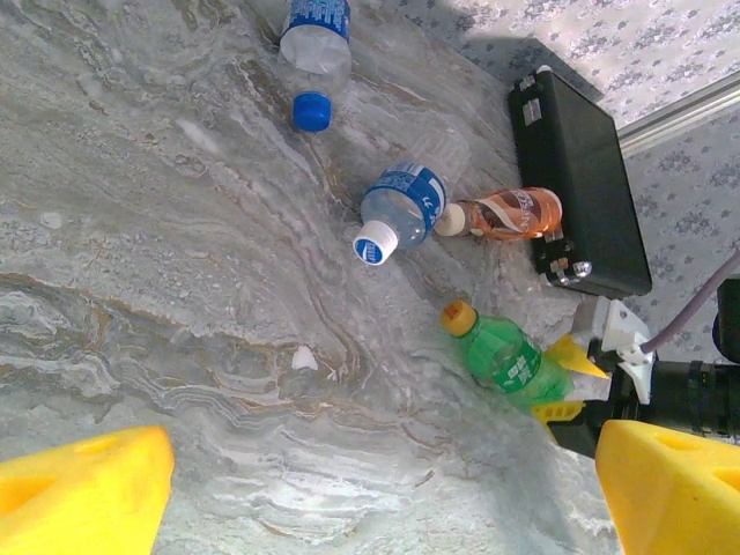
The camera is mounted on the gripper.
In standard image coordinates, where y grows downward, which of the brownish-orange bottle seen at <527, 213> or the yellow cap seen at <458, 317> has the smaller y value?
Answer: the brownish-orange bottle
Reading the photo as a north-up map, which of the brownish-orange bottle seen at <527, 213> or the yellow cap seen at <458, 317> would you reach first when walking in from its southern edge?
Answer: the yellow cap
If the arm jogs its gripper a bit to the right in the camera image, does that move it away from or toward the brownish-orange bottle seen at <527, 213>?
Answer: toward
